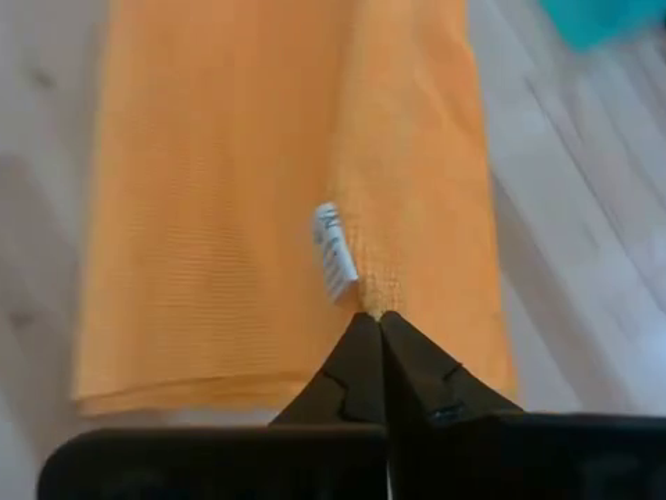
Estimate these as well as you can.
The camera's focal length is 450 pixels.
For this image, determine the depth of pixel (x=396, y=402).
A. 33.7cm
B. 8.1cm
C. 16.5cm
B.
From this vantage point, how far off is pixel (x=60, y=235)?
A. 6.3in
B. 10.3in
A.
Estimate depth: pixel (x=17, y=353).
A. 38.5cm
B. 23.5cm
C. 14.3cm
C.
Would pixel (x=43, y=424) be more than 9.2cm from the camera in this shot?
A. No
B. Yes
B.
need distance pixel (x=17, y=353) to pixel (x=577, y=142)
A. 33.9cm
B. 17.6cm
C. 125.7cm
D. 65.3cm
A.
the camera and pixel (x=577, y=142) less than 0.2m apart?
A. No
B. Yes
A.
